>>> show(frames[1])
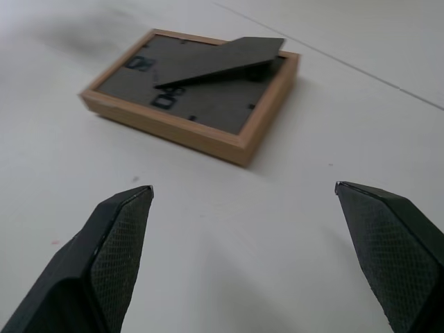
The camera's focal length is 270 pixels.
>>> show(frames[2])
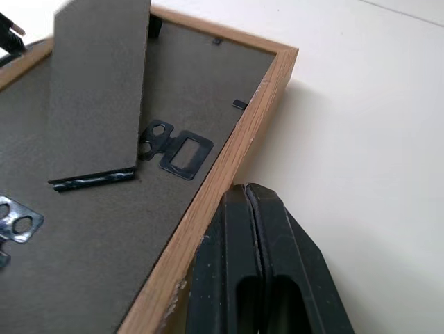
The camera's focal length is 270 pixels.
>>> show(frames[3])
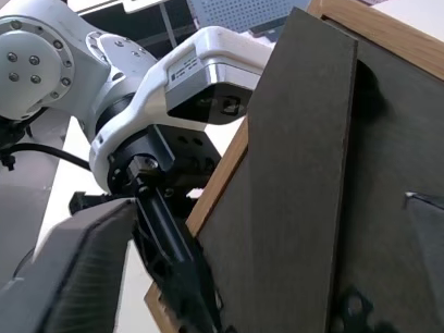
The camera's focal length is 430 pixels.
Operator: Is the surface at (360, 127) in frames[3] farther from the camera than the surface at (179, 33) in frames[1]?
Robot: nope
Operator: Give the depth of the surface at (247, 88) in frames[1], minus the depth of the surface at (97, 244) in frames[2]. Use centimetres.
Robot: 12.3 cm
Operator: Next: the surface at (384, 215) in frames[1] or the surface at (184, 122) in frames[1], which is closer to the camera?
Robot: the surface at (384, 215) in frames[1]
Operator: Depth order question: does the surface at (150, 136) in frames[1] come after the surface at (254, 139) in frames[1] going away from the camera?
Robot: yep
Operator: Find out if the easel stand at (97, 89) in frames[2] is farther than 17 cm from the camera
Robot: nope
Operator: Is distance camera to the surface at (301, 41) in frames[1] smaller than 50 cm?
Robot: yep
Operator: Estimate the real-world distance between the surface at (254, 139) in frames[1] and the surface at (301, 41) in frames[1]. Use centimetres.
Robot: 14.7 cm
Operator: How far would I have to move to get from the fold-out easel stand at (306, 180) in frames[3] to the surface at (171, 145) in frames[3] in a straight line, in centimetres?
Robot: 8.6 cm
